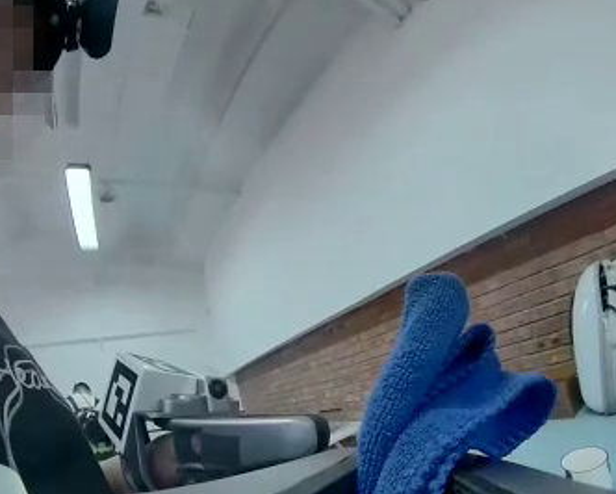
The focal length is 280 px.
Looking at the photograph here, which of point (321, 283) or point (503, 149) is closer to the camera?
point (503, 149)

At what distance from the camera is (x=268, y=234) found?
235.7cm

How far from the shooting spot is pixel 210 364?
139.45 inches

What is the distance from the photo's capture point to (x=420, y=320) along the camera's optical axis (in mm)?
95

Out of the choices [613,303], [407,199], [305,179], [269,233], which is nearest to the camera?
[613,303]

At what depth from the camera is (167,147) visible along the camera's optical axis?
249.6 cm

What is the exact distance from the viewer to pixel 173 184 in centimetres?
287.2

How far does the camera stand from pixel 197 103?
217.4cm

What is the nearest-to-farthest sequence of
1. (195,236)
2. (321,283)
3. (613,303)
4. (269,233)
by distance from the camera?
(613,303) → (321,283) → (269,233) → (195,236)

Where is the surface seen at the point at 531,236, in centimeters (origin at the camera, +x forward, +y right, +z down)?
(84.9, 82.0, -8.0)

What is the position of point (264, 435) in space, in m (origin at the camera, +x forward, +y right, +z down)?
(0.143, -0.031, 0.105)

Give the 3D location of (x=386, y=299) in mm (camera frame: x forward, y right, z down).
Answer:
(1432, 410, 274)

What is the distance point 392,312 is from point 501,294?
601 mm

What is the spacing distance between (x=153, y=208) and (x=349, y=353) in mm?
2656

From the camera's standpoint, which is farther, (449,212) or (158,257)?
(158,257)

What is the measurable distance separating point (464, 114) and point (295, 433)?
1.262 metres

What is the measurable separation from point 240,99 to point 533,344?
2.446m

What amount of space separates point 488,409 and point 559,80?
121.4 cm

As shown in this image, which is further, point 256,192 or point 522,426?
point 256,192

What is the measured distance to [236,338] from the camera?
293.3 centimetres

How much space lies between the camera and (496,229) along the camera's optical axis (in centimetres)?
87.2

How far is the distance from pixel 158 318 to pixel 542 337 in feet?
13.245

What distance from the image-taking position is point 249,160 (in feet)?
8.908
